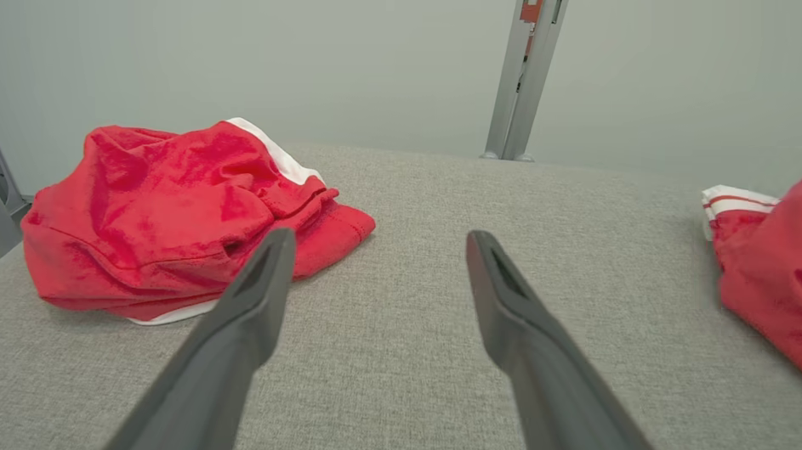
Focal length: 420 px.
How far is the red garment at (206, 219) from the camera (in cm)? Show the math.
True span ≈ 19.7 cm
Endpoints: (23, 232), (359, 210)
Span in pixels = √((359 − 23)² + (232 − 210)²) = 337 px
Depth = focal length × true span ÷ span in pixels = 420 × 19.7 ÷ 337 = 24.6 cm
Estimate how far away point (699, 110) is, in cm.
68.4
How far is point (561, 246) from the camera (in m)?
0.298
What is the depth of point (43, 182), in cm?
83.9
